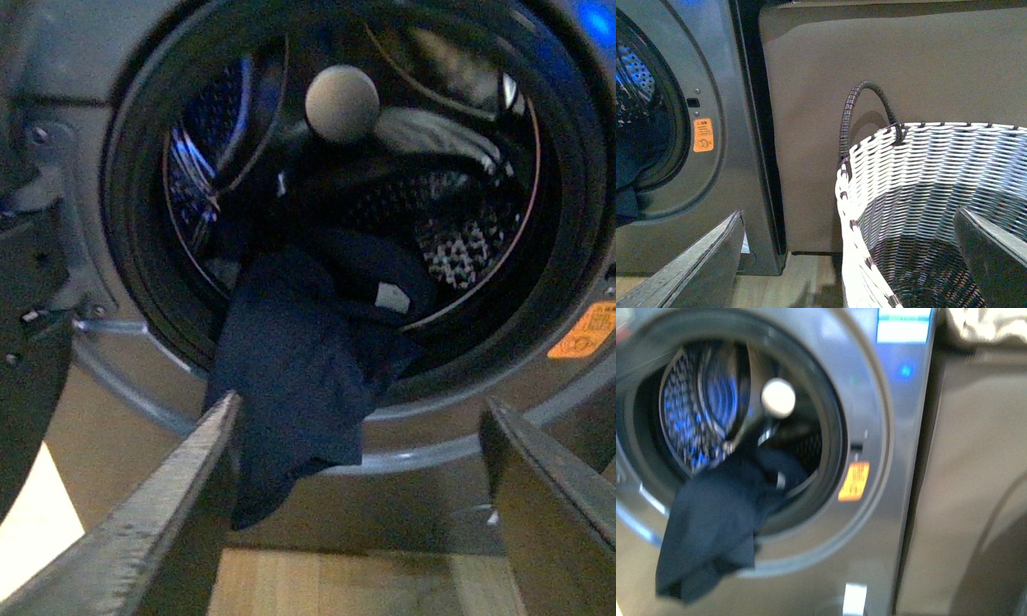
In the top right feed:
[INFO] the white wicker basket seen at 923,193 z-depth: 0.49 meters
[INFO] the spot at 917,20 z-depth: 0.35 meters
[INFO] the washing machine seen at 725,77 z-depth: 0.38 meters
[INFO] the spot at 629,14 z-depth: 0.34 meters
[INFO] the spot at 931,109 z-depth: 0.41 meters
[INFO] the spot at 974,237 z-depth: 0.08 meters
